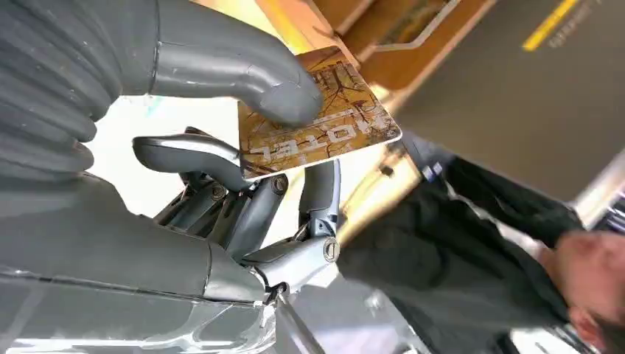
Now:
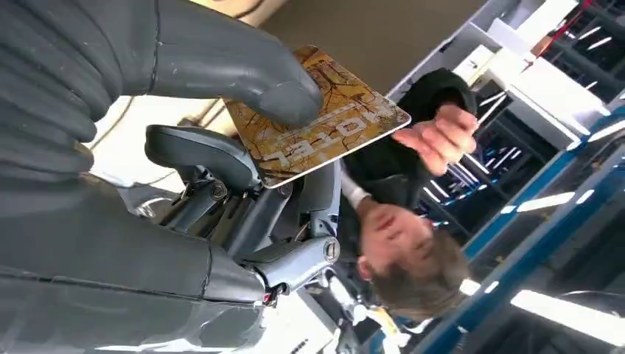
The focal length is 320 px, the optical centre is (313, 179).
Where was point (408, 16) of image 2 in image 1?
[611, 60]
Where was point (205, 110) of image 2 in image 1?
[349, 198]
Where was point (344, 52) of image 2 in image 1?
[521, 118]
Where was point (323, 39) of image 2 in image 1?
[485, 108]
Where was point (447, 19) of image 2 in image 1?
out of view
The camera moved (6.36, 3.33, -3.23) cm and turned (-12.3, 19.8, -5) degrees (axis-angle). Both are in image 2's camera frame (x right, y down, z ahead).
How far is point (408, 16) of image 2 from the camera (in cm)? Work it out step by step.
Match in image 1: (611, 60)
Lens distortion: small
With the camera's turn undone = (611, 60) rotated by (12.3, -19.8, 5) degrees = (475, 31)
Disparity in x = 475 - 408 = 67 px
Pixels from centre = 475 - 313 = 162 px
Depth = (focal length * move right - pixels from centre * move ahead) / disparity = (320 * 6.36 - 162 * (-3.23)) / 67 = (2035.2 - (-523.26)) / 67 = 2558.46 / 67 = 38.2 cm
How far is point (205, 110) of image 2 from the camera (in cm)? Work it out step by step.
Match in image 1: (349, 198)
Lens distortion: small
With the camera's turn undone = (349, 198) rotated by (12.3, -19.8, 5) degrees = (238, 126)
Disparity in x = 238 - 205 = 33 px
Pixels from centre = 238 - 313 = -75 px
Depth = (focal length * move right - pixels from centre * move ahead) / disparity = (320 * 6.36 - (-75) * (-3.23)) / 33 = (2035.2 - 242.25) / 33 = 1792.95 / 33 = 54.3 cm
